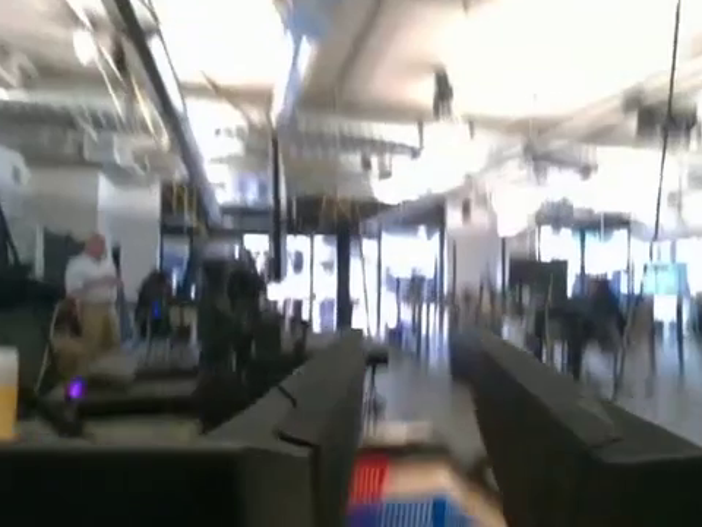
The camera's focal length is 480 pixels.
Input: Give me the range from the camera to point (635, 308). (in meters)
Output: 4.150 m
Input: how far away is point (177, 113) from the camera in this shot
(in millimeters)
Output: 4129 mm
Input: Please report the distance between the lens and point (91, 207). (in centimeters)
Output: 433.5 cm
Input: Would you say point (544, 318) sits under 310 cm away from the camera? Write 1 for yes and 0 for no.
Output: 0
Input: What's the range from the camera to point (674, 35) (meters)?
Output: 3.389 m
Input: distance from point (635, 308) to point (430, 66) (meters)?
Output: 2.841 m
